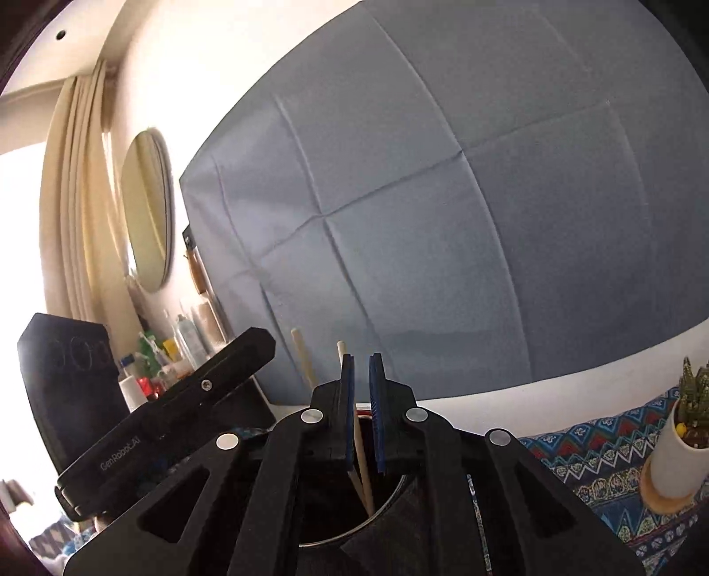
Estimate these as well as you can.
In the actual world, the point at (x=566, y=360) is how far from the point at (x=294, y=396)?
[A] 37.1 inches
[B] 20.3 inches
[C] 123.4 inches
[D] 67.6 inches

B

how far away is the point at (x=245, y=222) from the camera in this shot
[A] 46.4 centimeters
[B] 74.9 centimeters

A

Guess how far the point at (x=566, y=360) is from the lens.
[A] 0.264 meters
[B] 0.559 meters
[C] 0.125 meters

A

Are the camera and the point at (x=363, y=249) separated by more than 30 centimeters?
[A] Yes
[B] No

A

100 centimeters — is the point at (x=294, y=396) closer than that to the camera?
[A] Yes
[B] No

A

